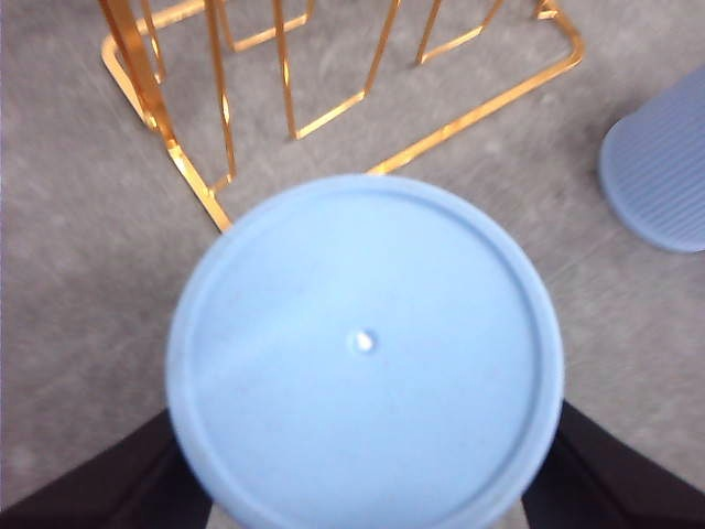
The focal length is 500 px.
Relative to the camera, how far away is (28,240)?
0.22 m

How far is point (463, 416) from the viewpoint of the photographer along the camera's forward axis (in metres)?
0.07

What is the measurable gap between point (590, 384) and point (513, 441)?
18.3cm

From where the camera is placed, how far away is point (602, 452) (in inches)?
2.95

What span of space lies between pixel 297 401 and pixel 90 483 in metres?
0.03

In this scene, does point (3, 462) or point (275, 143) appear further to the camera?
point (275, 143)

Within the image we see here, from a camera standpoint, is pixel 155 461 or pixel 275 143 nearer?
pixel 155 461

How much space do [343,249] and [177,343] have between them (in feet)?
0.09

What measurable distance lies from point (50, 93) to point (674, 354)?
0.32 m

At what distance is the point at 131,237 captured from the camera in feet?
0.73

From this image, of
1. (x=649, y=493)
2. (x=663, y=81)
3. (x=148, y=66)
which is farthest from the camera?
(x=663, y=81)

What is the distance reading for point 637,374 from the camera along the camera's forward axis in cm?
23.8

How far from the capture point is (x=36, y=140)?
230mm

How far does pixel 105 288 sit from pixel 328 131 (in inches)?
4.96

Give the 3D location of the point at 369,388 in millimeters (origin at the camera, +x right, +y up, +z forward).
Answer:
(0, -19, 75)

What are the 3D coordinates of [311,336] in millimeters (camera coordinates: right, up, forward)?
(-9, -11, 76)

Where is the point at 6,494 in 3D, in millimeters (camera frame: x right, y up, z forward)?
(-135, -87, 186)

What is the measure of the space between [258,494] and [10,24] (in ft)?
0.93

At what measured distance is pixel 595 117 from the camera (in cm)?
28.1

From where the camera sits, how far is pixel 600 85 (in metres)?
0.29

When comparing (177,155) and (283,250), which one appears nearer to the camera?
(283,250)

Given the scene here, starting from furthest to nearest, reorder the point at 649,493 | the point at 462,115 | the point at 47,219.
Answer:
1. the point at 462,115
2. the point at 47,219
3. the point at 649,493

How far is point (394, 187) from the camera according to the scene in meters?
0.08
